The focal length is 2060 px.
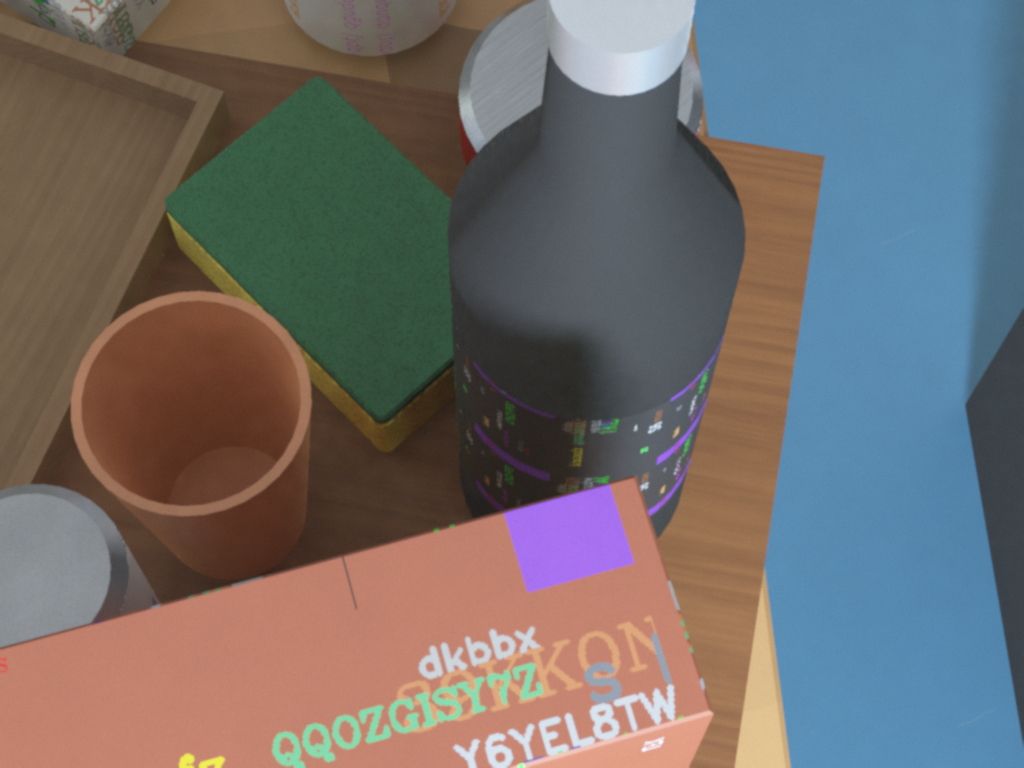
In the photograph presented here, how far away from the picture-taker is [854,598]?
4.896 feet

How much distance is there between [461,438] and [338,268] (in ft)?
0.278

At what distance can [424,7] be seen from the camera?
73.2cm

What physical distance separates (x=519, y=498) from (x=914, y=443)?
96.0cm

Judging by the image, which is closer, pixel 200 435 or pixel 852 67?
pixel 200 435

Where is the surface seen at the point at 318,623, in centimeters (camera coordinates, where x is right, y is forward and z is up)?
(-4.2, 45.1, -5.2)

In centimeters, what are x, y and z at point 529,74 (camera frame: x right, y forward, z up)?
(0.6, 71.4, 10.7)

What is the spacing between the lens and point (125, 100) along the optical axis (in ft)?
2.444

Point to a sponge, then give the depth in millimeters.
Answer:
(333, 255), 689 millimeters

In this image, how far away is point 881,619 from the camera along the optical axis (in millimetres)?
1487

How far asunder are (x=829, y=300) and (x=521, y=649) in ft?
3.804

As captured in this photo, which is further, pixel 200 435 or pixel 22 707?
pixel 200 435

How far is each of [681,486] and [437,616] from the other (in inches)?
8.97

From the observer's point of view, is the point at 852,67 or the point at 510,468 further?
the point at 852,67

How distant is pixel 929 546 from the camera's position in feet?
4.944

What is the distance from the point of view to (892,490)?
1.522 m

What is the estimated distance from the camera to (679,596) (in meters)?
0.683

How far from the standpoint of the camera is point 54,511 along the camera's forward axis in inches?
21.73
